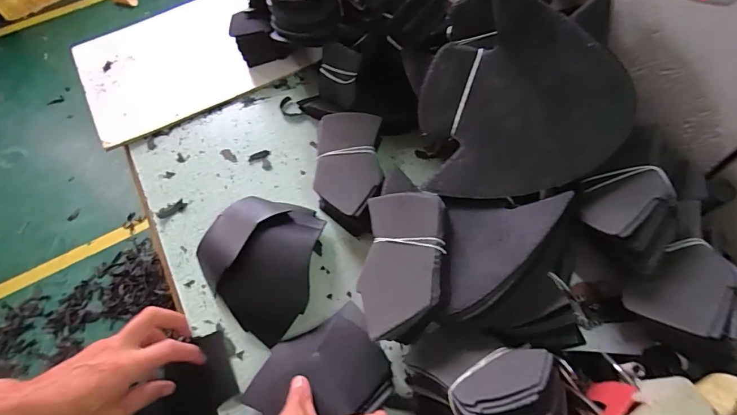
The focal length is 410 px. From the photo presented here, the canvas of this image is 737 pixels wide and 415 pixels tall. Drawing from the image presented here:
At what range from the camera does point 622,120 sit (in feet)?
1.181

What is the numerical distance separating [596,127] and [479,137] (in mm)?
103

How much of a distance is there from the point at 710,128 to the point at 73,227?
1.563 m

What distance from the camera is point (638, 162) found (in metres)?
0.383

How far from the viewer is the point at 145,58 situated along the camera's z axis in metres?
0.597

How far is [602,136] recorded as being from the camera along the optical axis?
36.9 centimetres

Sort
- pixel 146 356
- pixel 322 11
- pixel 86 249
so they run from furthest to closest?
pixel 86 249 → pixel 322 11 → pixel 146 356

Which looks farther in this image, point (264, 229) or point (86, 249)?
point (86, 249)

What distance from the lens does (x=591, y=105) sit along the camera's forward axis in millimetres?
369

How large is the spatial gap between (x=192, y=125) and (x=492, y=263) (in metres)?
0.428

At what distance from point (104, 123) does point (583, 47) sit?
58.0cm

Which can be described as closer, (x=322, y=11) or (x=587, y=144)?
(x=587, y=144)

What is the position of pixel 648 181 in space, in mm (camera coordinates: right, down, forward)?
(248, -23, 364)

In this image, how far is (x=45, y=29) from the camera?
1.655 m

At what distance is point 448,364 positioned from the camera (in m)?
0.373

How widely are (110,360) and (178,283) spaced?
109 mm

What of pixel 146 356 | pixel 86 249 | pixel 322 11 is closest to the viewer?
pixel 146 356

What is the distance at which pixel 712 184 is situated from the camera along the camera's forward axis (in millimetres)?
410

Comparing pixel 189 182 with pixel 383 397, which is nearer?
pixel 383 397

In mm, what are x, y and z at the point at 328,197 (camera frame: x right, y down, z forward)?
(-47, -12, 465)

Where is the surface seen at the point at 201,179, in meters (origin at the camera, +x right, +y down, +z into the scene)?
(-0.217, -0.036, 0.521)

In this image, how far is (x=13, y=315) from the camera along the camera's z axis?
1156mm

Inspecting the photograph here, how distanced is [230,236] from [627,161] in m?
0.426
